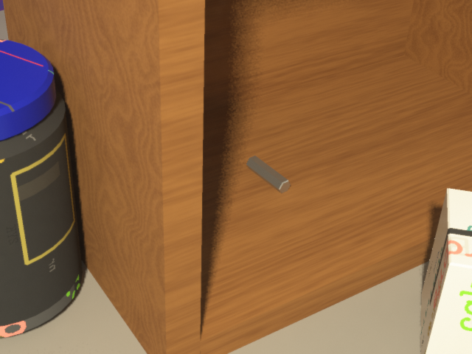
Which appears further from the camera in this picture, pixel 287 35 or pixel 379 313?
pixel 287 35

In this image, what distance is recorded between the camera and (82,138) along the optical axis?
358mm

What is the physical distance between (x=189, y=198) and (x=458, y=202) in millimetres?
135

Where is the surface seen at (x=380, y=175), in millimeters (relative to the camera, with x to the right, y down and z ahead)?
(89, -1, 471)

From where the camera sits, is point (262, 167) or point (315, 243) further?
point (262, 167)

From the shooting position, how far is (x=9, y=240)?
1.108 feet

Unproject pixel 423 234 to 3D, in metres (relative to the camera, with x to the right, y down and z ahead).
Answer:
(0.104, 0.032, 0.425)

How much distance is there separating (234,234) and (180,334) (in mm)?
88

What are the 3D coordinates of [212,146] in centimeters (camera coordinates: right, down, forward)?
(-1.5, -2.0, 49.1)

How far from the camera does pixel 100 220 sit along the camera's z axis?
0.372 m

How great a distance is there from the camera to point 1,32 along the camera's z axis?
65.9 centimetres

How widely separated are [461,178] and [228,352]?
0.632 feet

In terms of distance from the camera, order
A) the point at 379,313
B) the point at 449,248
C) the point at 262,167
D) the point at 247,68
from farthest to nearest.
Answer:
the point at 247,68, the point at 262,167, the point at 379,313, the point at 449,248

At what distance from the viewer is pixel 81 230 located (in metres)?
0.407

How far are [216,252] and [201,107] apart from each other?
0.141 metres

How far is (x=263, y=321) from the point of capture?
375 mm

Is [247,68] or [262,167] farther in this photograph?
[247,68]

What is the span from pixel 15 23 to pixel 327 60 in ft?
0.813

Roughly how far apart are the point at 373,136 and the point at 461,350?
191 millimetres

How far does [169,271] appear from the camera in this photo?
1.044ft

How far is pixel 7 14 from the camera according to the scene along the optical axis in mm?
409

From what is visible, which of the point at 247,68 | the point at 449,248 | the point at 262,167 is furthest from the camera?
the point at 247,68

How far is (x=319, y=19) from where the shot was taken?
541 mm
